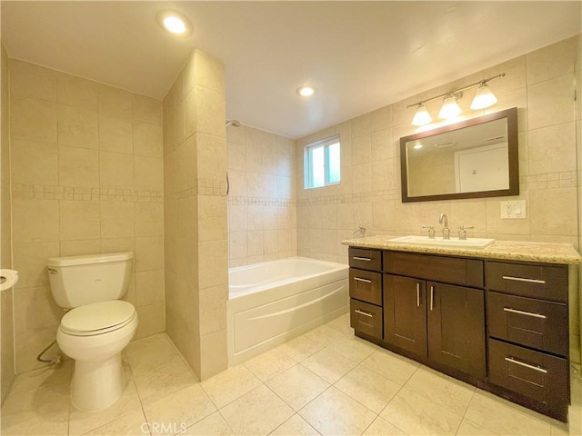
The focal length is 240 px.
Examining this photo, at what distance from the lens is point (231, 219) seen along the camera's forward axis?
2670mm

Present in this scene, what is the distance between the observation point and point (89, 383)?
1.32 meters

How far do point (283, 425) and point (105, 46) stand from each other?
2.41m

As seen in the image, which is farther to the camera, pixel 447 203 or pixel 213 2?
pixel 447 203

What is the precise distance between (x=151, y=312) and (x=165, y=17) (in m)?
2.16

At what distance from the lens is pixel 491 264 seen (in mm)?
1313

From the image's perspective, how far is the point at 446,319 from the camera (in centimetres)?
147

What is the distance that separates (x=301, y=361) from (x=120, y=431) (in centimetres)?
107

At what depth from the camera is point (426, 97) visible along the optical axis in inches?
81.0

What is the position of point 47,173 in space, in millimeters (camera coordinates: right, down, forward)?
(-1737, -315, 1691)

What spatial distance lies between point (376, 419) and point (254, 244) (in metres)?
2.00

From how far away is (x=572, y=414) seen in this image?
1.18 metres

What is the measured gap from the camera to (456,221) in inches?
75.6

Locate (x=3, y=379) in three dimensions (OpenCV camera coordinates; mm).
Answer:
(-1628, 913, 1340)

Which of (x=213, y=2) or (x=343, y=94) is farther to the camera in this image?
(x=343, y=94)

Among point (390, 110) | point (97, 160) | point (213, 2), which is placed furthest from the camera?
point (390, 110)

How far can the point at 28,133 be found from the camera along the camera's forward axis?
5.36 ft

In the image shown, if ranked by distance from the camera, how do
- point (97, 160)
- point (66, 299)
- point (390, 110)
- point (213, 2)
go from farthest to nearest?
point (390, 110) > point (97, 160) > point (66, 299) > point (213, 2)

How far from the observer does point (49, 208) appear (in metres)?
1.69

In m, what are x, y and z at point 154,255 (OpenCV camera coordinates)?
(-1.22, 0.34, 2.11)

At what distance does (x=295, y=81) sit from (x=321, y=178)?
1.42 metres

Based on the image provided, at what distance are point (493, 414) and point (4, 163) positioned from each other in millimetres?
3138

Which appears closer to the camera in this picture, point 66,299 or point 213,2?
point 213,2
